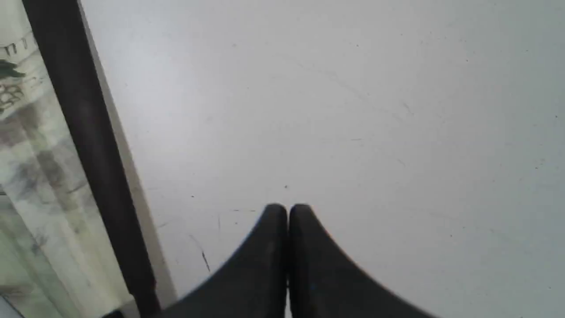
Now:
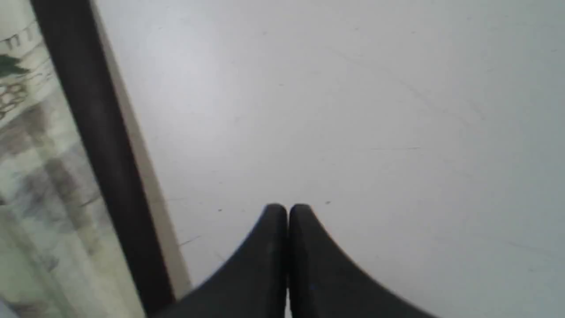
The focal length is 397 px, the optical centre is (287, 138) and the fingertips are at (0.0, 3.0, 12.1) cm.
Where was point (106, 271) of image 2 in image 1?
[89, 248]
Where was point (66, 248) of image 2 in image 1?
[55, 227]
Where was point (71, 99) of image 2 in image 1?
[61, 100]
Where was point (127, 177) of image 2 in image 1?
[111, 167]
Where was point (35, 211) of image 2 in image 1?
[28, 195]
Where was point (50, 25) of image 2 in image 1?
[44, 36]
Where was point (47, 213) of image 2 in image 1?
[39, 197]
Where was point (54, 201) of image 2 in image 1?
[45, 187]
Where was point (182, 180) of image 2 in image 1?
[159, 172]
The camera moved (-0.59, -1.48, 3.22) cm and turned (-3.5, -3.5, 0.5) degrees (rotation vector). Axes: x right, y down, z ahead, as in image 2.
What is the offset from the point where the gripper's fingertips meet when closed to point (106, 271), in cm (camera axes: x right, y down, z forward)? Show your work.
Match in image 1: (89, 248)
Lens distortion: small
Without the rotation = (89, 248) rotated by (3.5, 3.5, -0.5) degrees = (122, 221)
Disparity in y = 221 - 271 = -50 px
Pixels from centre = 221 - 138 = 83 px
Depth = (focal length · move down - pixels from centre · move ahead) / disparity = (397 · (-1.48) - 83 · 3.22) / (-50) = (-587.56 - 267.26) / (-50) = -854.82 / (-50) = 17.1 cm
Right of the camera = (x - centre x) · depth / focal length = (106 - 287) · 17.1 / 397 = -7.8 cm
Down from the camera = (y - centre y) · depth / focal length = (271 - 138) · 17.1 / 397 = 5.7 cm
Offset = (right, down, depth) - fingertips = (-7.8, 5.7, 17.1) - (0.0, 3.0, 12.1) = (-7.8, 2.7, 5.0) cm
Between the fingers? no
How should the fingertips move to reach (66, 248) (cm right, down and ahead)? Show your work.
Match in image 1: (55, 227)
Lens distortion: small
Without the rotation = (55, 227) rotated by (3.5, 3.5, -0.5) degrees = (90, 201)
Disparity in y = 201 - 248 = -47 px
Pixels from centre = 201 - 138 = 63 px
Depth = (focal length · move down - pixels from centre · move ahead) / disparity = (397 · (-1.48) - 63 · 3.22) / (-47) = (-587.56 - 202.86) / (-47) = -790.42 / (-47) = 16.8 cm
Right of the camera ≈ -9.2 cm
Down from the camera ≈ 4.6 cm
Offset = (right, down, depth) - fingertips = (-9.2, 4.6, 16.8) - (0.0, 3.0, 12.1) = (-9.2, 1.6, 4.7) cm
Between the fingers? no
